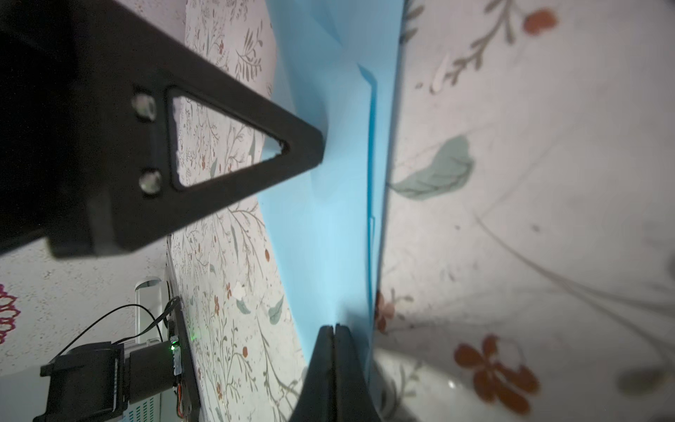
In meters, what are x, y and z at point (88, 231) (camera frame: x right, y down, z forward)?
(-0.065, 0.006, 0.062)

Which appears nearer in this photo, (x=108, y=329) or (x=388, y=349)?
(x=388, y=349)

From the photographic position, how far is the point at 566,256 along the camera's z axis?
0.160 ft

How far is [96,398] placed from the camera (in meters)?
0.265

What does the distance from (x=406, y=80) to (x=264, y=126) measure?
0.173ft

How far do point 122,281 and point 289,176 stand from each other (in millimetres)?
683

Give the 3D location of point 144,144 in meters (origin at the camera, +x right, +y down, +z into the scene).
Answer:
(-0.053, -0.016, 0.066)

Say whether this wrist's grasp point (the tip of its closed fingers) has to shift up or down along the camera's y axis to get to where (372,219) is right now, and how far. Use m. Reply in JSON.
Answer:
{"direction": "up", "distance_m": 0.045}

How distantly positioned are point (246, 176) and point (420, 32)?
0.243 feet

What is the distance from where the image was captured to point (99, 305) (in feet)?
1.768

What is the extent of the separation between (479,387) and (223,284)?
0.737 ft

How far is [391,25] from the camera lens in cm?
8.1

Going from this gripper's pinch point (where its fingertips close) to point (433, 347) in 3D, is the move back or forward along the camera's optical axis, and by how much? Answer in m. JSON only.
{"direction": "back", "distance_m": 0.024}

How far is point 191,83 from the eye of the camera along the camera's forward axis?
0.072 metres

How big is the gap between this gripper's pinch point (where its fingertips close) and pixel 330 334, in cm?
1.0

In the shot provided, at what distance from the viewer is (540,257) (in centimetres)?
5.2

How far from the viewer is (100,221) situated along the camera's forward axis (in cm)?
6.2

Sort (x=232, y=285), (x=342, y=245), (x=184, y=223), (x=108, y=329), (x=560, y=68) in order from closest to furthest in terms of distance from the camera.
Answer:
1. (x=560, y=68)
2. (x=184, y=223)
3. (x=342, y=245)
4. (x=232, y=285)
5. (x=108, y=329)

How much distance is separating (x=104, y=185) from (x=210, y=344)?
0.260 m

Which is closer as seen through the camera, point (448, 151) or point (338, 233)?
point (448, 151)

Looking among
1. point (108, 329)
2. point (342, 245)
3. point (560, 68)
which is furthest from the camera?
point (108, 329)

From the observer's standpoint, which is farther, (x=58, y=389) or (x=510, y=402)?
(x=58, y=389)

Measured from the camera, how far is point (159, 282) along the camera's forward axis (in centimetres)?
51.7

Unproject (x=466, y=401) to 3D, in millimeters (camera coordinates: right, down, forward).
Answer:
(35, 49, 63)

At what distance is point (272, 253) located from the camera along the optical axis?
0.150 meters

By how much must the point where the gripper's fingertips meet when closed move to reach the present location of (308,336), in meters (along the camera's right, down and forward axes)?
(-0.013, 0.012, 0.024)

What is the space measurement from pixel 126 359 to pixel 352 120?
1.362ft
